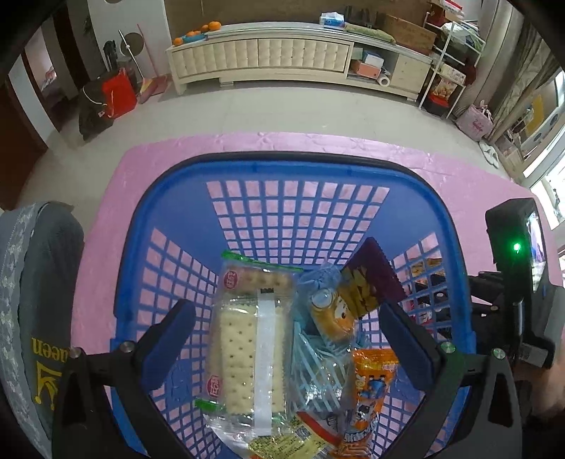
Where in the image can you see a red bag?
[118,94]

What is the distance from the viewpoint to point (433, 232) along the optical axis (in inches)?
4.24

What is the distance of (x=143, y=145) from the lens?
0.977ft

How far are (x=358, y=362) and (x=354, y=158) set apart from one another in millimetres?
134

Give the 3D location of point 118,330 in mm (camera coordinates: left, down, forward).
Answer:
(78, 43, 71)

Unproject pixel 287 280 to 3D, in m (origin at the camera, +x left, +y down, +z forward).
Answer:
(-0.001, 0.033, 0.161)

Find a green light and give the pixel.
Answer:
[516,247]

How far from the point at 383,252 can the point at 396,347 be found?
0.275 ft

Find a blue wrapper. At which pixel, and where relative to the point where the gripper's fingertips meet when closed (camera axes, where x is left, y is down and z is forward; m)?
(332, 310), offset (-0.032, 0.016, 0.011)

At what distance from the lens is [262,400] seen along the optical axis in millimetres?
113

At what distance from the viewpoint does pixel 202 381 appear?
0.13 metres

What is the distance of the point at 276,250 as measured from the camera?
0.18m

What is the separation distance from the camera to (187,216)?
125 millimetres

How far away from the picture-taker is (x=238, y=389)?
4.55 inches

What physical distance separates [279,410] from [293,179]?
0.15 meters

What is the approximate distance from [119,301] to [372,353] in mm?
158

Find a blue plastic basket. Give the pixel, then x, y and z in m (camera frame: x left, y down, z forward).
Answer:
(282,165), at (0.002, -0.037, 0.111)

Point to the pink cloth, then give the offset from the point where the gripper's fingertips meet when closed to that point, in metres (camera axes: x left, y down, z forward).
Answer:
(159, 155), offset (0.201, -0.163, 0.154)

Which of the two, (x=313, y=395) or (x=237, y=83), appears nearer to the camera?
(x=313, y=395)

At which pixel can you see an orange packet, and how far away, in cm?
(374, 384), 11.5 cm

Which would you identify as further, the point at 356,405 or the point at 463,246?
the point at 463,246

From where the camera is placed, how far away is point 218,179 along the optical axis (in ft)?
0.38

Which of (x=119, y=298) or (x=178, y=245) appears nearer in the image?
(x=119, y=298)
